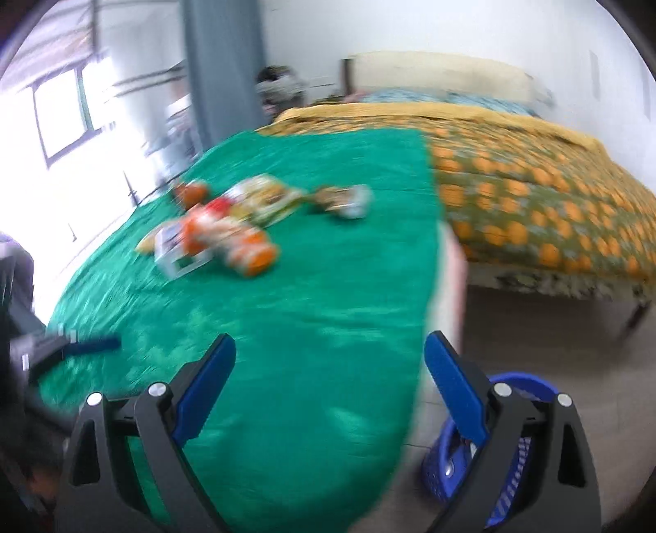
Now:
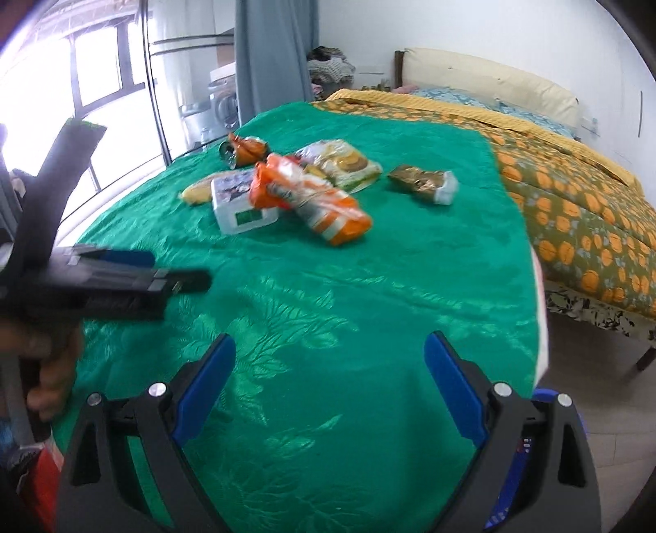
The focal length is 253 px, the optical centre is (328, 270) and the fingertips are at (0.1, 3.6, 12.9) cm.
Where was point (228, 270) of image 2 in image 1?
[169, 309]
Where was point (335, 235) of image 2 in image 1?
[246, 269]
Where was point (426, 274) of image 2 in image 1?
[325, 291]
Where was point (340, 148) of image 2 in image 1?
[261, 184]
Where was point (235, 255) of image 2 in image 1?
[176, 296]
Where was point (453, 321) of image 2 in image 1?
[339, 331]
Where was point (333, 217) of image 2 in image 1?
[242, 254]
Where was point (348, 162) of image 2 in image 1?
[270, 195]
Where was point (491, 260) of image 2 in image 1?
[393, 266]
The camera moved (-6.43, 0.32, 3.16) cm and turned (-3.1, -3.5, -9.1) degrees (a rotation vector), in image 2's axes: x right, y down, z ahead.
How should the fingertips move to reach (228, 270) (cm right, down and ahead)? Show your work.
In image 1: (169, 309)
Lens distortion: too large to triangulate
Depth ≈ 18.6 cm
Right of the camera ≈ -7.8 cm
Down from the camera ≈ 0.0 cm
Offset = (right, down, depth) - fingertips = (-7.8, 0.0, 18.6) - (0.1, 3.6, 12.9) = (-7.9, -3.6, 5.7) cm
Between the fingers? no
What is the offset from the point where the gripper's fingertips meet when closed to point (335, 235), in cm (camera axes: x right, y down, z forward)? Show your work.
In image 1: (246, 269)
Lens distortion: small
Corrected for the turn = (246, 269) rotated by (3.1, 3.5, 9.1) degrees = (265, 244)
Parallax in x = 265 - 335 = -70 px
Pixels from centre = 265 - 328 = -63 px
Depth = (focal length × move right - pixels from centre × move ahead) / parallax = (253 × (-6.43) - (-63) × 3.16) / (-70) = (-1626.79 - (-199.08)) / (-70) = -1427.71 / (-70) = 20.4 cm
Right of the camera = (x - centre x) × depth / focal length = (335 - 328) × 20.4 / 253 = 0.6 cm
Down from the camera = (y - centre y) × depth / focal length = (235 - 270) × 20.4 / 253 = -2.8 cm
Offset = (right, down, depth) - fingertips = (0.6, -2.8, 20.4) - (0.1, 3.6, 12.9) = (0.5, -6.4, 7.5) cm
Between the fingers? no
